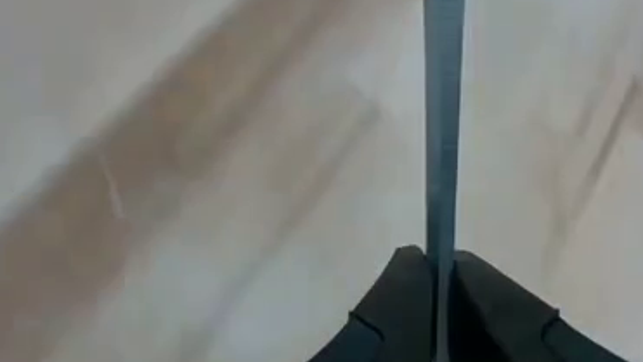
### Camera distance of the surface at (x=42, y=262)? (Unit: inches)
around 5.9 inches

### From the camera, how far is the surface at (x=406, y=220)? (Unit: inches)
around 6.8 inches

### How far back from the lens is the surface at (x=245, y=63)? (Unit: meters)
around 0.181 meters

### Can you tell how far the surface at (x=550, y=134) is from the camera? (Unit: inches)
around 7.6 inches

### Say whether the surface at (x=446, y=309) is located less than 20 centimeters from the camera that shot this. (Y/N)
Y

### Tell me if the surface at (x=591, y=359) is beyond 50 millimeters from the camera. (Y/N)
Y

